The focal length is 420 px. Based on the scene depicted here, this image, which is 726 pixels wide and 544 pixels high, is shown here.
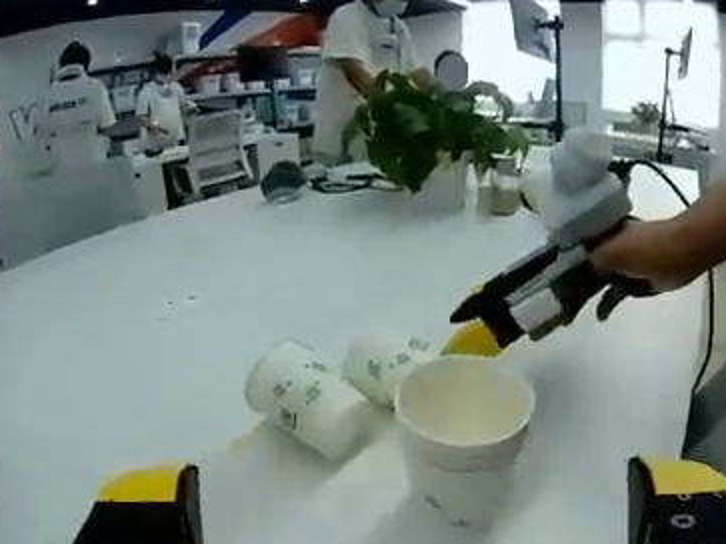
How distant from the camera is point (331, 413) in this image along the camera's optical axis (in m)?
0.28

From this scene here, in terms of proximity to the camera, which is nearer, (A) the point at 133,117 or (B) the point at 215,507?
(B) the point at 215,507

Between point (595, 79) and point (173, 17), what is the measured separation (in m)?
5.55

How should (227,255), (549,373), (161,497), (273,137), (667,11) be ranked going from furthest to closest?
(667,11) → (273,137) → (227,255) → (549,373) → (161,497)

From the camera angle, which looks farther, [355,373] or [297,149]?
[297,149]

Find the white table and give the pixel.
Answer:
(103, 351)

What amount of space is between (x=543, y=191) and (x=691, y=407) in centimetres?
27.1

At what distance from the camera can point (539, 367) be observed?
386 millimetres

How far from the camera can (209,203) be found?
3.802 feet

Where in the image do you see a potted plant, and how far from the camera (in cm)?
(423, 131), 77.1 cm

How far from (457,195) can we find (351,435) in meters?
0.71

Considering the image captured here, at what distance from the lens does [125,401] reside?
1.220 feet

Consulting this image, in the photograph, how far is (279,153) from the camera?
3221 millimetres

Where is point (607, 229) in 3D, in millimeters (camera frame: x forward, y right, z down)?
(266, 173, -31)

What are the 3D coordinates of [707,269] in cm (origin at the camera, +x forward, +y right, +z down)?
(24.3, 25.8, -0.2)

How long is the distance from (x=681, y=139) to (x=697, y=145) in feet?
0.49

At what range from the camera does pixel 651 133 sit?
10.317 feet

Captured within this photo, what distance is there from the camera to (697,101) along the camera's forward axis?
3.63 meters

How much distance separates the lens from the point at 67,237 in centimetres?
89.9
